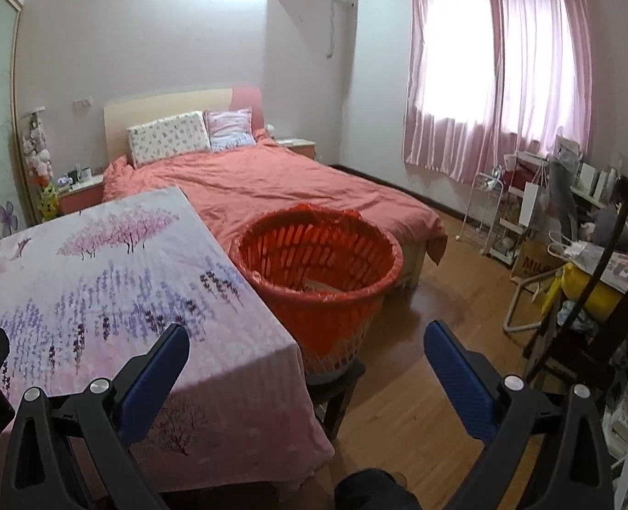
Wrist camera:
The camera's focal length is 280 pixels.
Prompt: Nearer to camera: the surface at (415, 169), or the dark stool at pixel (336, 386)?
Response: The dark stool at pixel (336, 386).

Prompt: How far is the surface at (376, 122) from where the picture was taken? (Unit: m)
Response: 2.77 meters.

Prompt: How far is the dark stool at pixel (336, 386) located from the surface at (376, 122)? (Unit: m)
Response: 2.89 meters.

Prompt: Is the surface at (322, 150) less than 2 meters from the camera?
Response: No.

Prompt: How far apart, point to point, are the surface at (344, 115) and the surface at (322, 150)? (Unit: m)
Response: 0.51 meters.

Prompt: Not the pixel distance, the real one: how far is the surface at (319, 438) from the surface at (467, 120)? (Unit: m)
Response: 2.44 meters.

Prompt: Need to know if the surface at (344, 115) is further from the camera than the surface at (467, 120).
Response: Yes.

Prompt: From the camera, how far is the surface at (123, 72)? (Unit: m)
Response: 1.56 meters.

